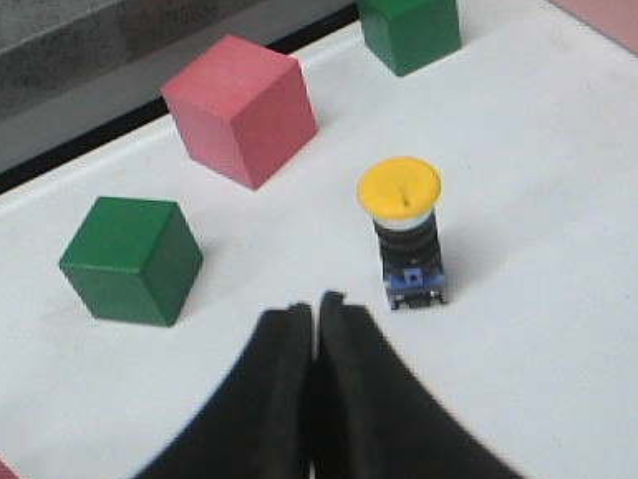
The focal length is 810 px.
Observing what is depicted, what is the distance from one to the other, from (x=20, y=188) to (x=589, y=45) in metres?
0.379

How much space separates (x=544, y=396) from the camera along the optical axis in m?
0.369

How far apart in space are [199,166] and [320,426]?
0.418 metres

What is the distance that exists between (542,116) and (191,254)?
22.0 centimetres

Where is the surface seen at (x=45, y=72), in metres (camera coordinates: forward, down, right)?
(0.491, -0.102, -0.167)

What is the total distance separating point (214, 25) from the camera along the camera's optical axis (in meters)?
0.525

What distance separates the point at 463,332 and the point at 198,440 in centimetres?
32.8

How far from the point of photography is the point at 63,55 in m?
0.488

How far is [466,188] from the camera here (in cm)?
45.7

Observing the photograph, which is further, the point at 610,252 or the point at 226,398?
the point at 610,252

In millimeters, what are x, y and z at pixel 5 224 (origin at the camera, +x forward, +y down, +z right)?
(517, -10, -199)

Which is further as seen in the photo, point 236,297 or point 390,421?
point 236,297

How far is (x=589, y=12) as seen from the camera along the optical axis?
507 millimetres

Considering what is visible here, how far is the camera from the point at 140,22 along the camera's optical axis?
1.631 feet

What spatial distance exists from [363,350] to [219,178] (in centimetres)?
40.7

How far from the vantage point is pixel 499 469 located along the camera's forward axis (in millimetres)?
77

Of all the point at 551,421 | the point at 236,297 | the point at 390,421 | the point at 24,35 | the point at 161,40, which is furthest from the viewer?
the point at 161,40

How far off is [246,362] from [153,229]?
1.055ft

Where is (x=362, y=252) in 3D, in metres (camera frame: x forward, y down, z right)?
(0.444, 0.007, 0.023)

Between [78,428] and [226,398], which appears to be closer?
[226,398]

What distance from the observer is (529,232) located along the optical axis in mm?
427

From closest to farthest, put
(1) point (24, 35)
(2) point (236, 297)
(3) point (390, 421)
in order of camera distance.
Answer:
(3) point (390, 421), (2) point (236, 297), (1) point (24, 35)

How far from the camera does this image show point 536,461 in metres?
0.352
